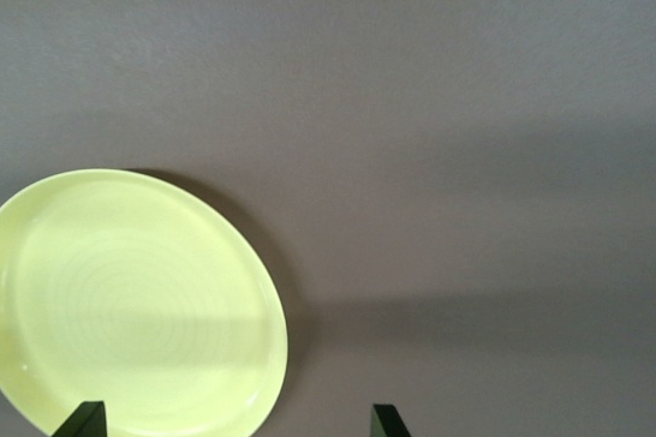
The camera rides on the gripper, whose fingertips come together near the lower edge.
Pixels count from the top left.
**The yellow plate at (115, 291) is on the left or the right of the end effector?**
For alignment with the yellow plate at (115, 291), the direction of travel is left.

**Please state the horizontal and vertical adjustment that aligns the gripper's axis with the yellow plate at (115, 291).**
To line the gripper up with the yellow plate at (115, 291) in its own frame, it should move 78 mm to the left and 24 mm up.

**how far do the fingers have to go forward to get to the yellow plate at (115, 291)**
The forward distance from the fingertips along the tool axis to the yellow plate at (115, 291) is 103 mm.

